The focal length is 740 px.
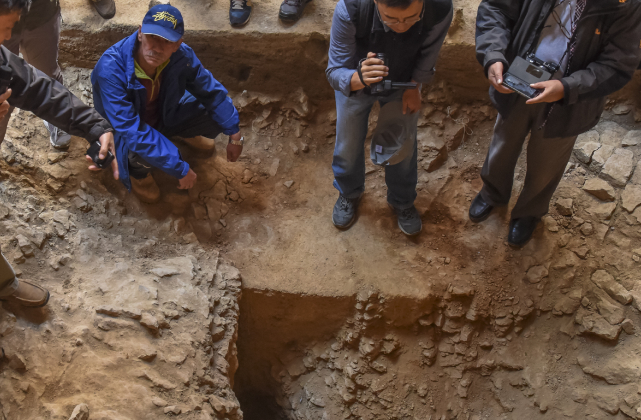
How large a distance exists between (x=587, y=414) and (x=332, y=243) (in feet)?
5.69

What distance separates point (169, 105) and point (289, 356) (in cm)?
177

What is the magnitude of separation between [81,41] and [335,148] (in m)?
1.94

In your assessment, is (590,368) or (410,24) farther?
(590,368)

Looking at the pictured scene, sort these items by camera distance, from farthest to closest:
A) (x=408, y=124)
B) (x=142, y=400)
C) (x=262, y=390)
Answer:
(x=262, y=390) > (x=408, y=124) > (x=142, y=400)

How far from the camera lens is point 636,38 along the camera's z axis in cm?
357

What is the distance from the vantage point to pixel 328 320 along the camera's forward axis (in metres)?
4.60

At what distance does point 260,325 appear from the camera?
4.64 m

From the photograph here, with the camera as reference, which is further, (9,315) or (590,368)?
(590,368)

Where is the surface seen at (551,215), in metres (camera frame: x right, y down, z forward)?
(1.40, 0.04, 4.66)

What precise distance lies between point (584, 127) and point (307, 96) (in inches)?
76.9

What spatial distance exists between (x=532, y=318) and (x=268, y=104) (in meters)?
2.22

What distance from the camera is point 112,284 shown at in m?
3.91

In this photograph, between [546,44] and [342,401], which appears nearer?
[546,44]

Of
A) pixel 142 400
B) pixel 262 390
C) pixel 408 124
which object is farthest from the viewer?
pixel 262 390

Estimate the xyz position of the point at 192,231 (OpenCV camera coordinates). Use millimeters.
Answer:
(-802, 137, 4537)

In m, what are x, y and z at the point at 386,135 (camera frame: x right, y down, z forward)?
(0.37, -0.42, 4.20)

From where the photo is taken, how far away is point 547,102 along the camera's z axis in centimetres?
375

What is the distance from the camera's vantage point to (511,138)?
4196mm

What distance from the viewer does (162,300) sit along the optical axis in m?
3.91

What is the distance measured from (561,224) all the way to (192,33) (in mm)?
2646

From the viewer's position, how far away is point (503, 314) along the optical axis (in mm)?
4538

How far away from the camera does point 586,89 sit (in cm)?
358
